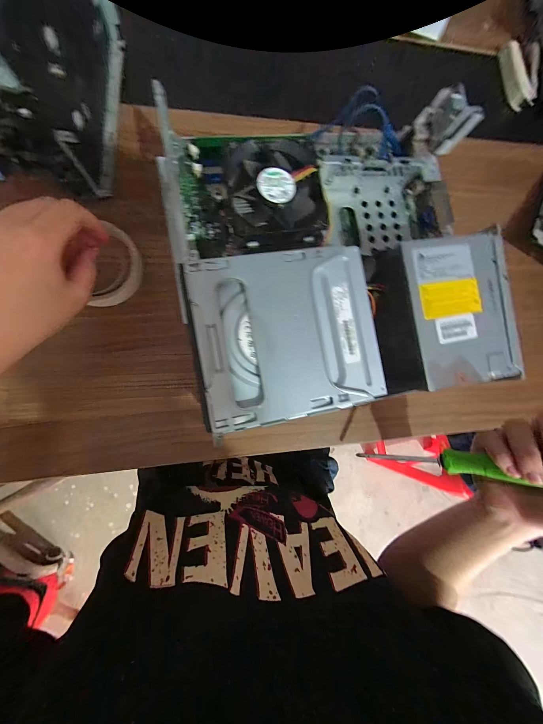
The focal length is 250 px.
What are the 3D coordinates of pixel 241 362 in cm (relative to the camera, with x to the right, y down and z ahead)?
(-2.6, 0.0, 22.3)

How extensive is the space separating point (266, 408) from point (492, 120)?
63.3 centimetres

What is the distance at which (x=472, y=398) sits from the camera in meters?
0.385

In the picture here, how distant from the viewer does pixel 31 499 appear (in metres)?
0.893

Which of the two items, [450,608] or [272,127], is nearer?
[450,608]

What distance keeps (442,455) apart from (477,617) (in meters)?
0.175

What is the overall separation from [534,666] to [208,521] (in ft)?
1.040

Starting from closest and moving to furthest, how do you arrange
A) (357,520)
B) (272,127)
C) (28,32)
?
(28,32) → (272,127) → (357,520)

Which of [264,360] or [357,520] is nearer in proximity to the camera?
[264,360]

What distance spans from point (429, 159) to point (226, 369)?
0.367 meters

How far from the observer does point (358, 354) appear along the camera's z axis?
0.781 ft

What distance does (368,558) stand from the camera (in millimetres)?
249

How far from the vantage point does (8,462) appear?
0.242 meters

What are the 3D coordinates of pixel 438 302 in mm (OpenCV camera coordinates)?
(165, -59, 249)

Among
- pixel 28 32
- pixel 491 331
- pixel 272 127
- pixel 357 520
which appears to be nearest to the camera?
pixel 28 32

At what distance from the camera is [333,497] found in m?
1.088

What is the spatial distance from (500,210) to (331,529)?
535 mm

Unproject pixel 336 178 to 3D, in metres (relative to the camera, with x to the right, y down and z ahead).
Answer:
(0.080, -0.224, 0.308)

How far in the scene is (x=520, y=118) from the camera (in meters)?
0.432

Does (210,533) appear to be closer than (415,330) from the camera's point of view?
Yes

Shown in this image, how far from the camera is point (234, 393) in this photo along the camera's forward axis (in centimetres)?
21.7

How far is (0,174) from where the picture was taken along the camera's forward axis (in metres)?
0.271

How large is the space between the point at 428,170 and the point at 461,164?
225 mm
